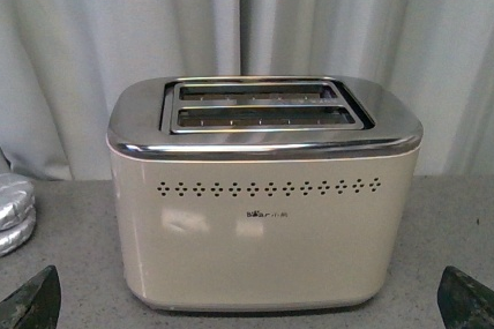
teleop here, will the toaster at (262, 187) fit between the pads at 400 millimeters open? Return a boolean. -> True
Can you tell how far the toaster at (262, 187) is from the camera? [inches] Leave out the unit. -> 13.6
